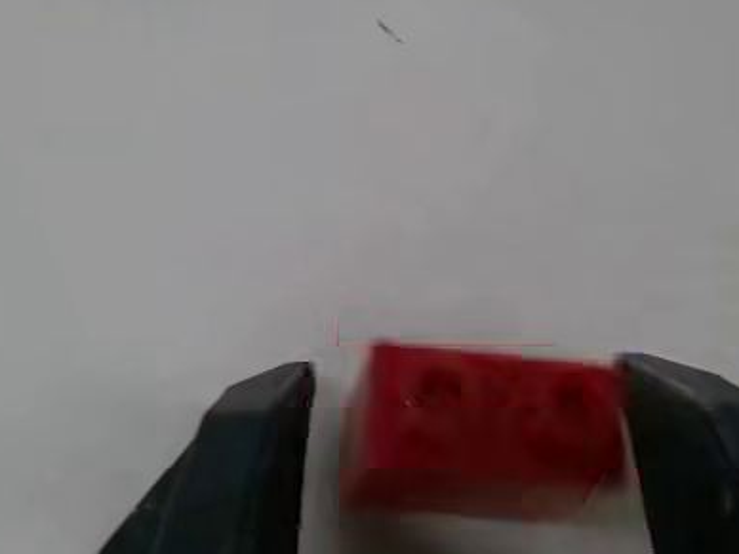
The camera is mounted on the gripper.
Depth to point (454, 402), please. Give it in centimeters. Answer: 9.4 centimeters
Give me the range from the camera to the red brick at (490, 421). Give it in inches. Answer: 3.7 inches
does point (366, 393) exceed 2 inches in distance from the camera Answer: Yes
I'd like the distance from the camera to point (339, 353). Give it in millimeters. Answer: 116 millimeters
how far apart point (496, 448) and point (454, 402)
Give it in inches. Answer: 0.3 inches
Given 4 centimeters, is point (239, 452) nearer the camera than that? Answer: No
